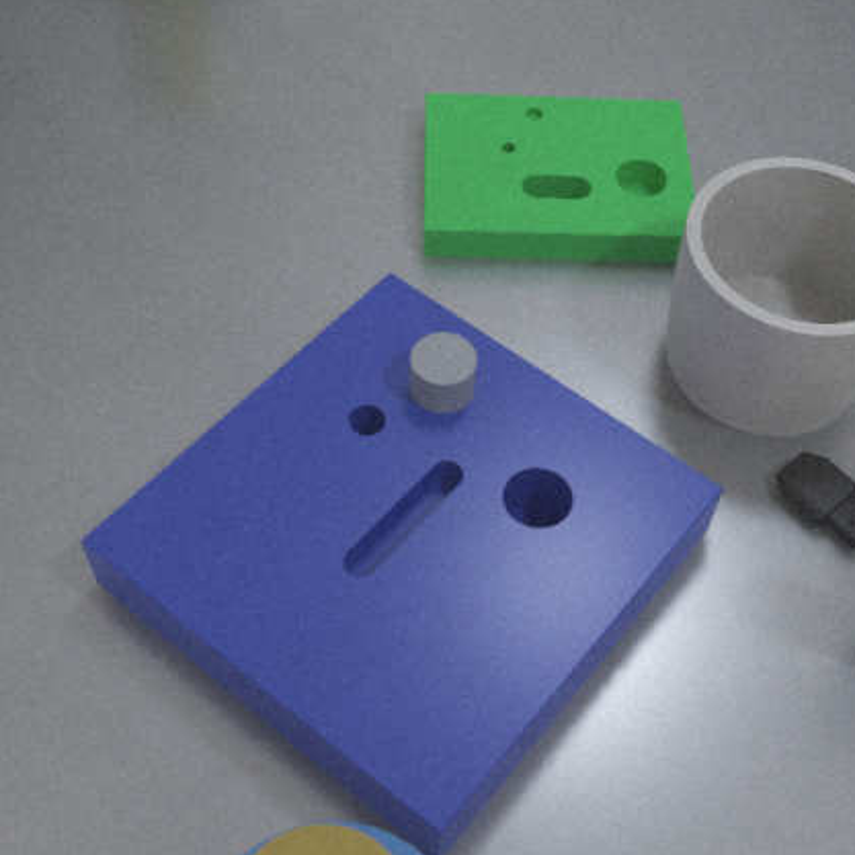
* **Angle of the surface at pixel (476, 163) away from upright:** 90 deg
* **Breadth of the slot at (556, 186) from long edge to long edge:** 1.1 cm
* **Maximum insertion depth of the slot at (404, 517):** 1.0 cm
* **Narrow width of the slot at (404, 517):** 0.9 cm
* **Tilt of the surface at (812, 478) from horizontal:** 1 deg
